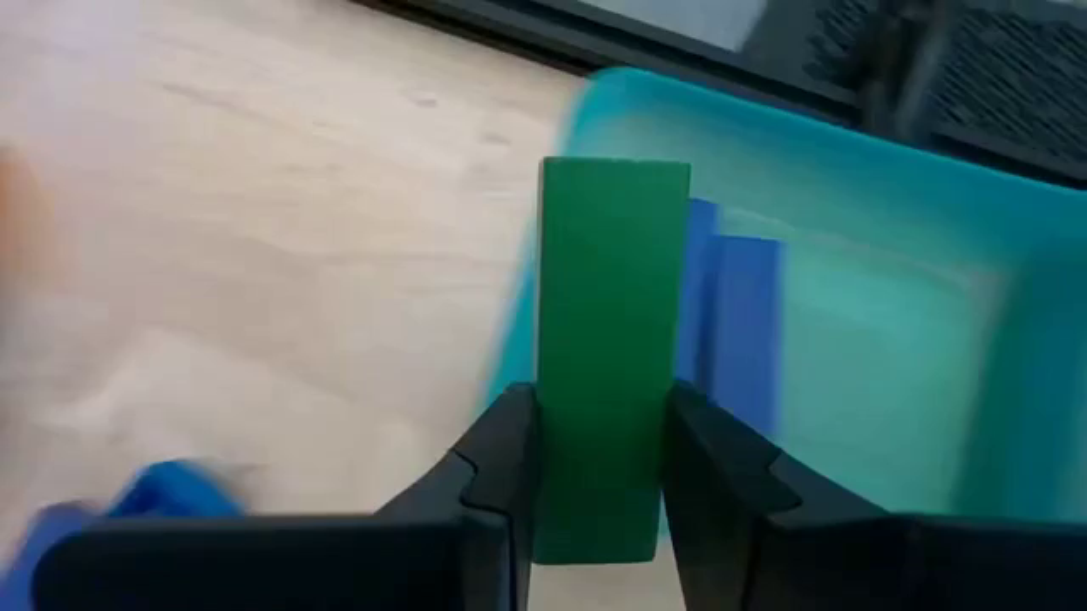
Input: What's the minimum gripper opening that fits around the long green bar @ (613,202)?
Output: Approximately 23 mm.
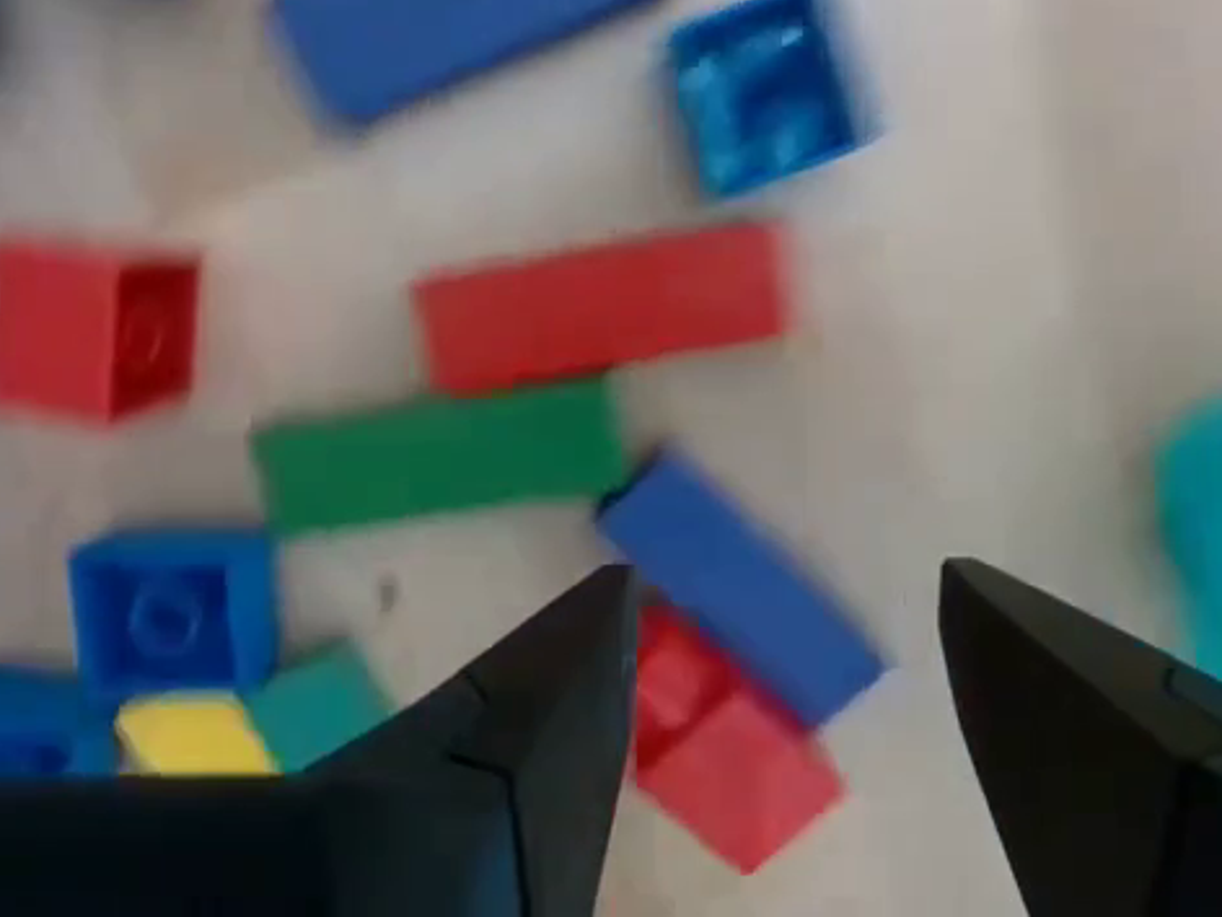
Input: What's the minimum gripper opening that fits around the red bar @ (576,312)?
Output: Approximately 24 mm.
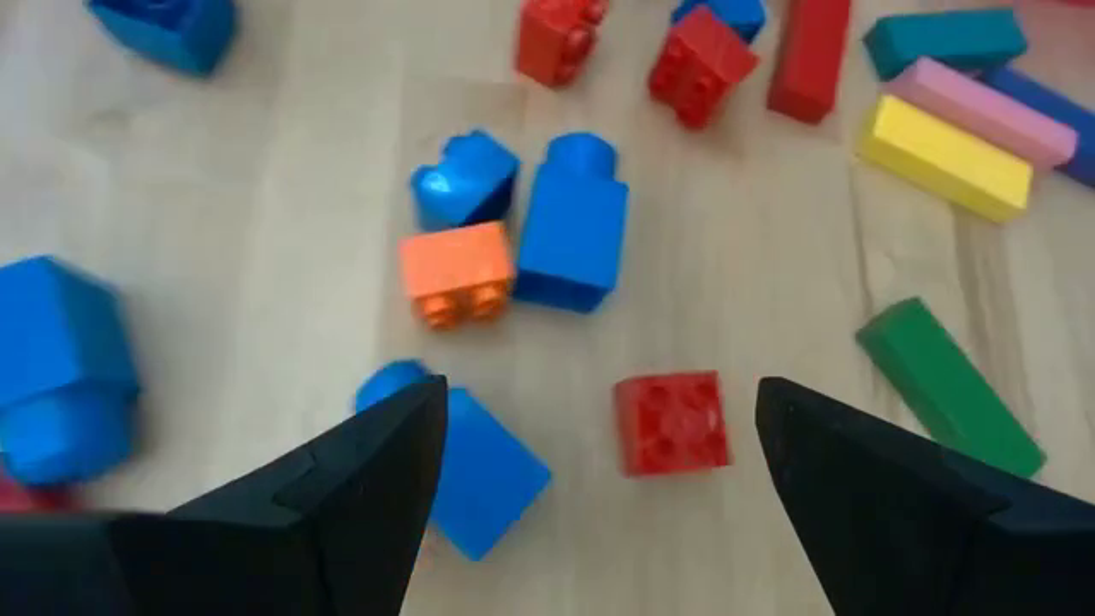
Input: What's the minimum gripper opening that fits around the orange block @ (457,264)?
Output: Approximately 33 mm.
